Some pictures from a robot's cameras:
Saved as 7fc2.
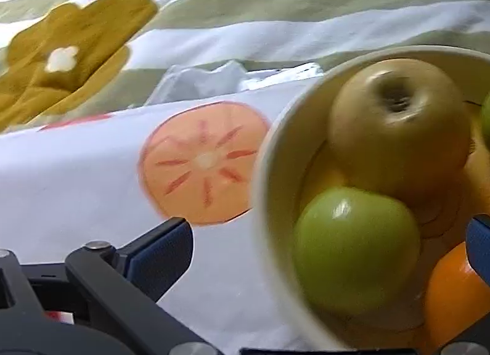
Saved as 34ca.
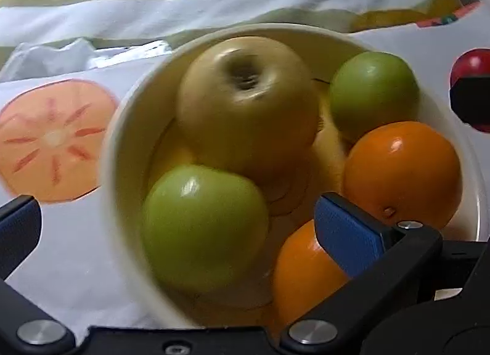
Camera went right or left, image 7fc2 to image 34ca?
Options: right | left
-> right
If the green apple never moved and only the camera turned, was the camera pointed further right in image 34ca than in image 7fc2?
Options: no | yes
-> yes
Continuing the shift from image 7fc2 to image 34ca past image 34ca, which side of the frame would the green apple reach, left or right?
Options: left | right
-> left
